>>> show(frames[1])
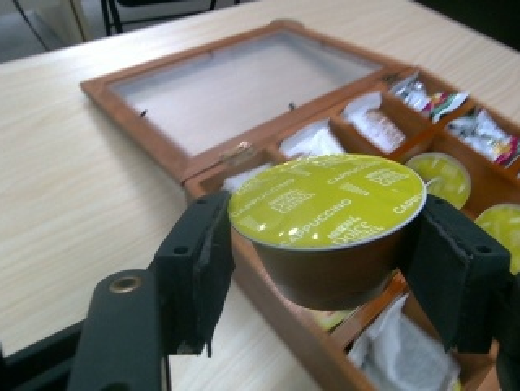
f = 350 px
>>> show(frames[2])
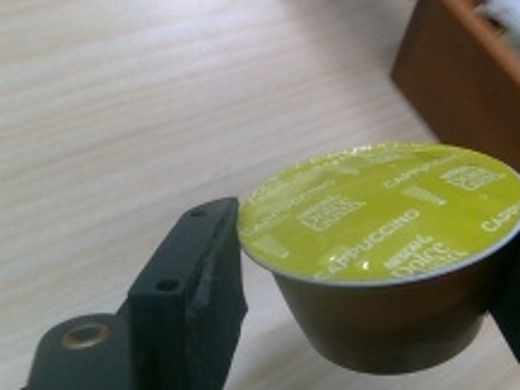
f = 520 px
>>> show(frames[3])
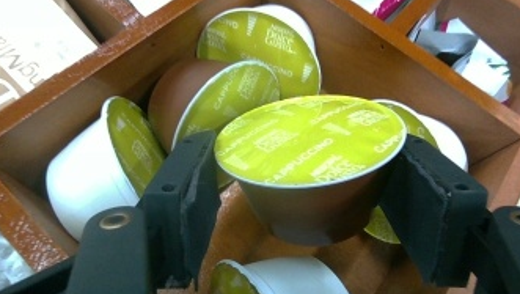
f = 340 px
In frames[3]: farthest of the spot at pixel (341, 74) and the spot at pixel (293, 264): spot at pixel (341, 74)
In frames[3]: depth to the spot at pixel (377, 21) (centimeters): 13
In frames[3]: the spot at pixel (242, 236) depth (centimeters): 14
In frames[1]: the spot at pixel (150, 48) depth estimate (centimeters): 42
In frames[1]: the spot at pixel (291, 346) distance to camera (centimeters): 21
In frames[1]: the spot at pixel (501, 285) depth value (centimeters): 7
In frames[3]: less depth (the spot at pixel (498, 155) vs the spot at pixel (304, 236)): spot at pixel (304, 236)
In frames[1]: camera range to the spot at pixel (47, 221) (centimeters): 26
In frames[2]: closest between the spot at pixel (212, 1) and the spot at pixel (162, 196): spot at pixel (162, 196)
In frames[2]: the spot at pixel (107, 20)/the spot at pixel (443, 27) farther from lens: spot at pixel (107, 20)
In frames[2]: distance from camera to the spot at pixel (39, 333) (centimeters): 16
